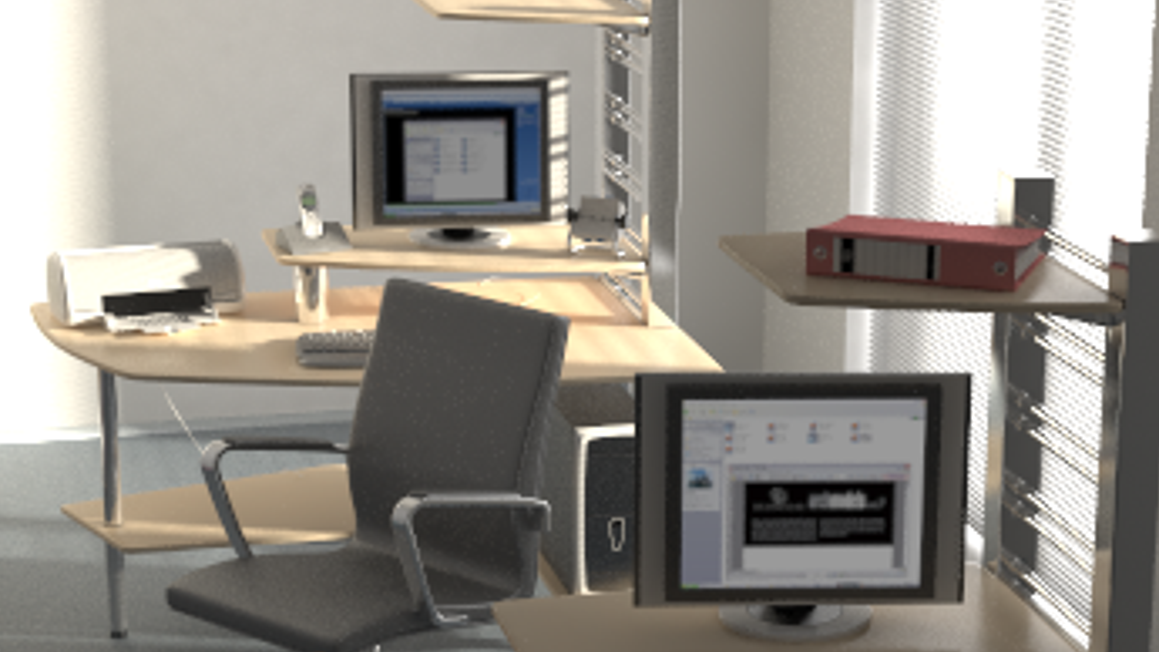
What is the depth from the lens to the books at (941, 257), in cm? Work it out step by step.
Opposite edges: (804, 236), (1049, 253)
Physical size across the line of sight ≈ 37.6 cm
Size in the image = √((1049 - 804)² + (253 - 236)²) = 246 px
Focal length ≈ 2980 px
Depth = focal length × physical size / size in the image = 2980 × 37.6 / 246 = 455.5 cm
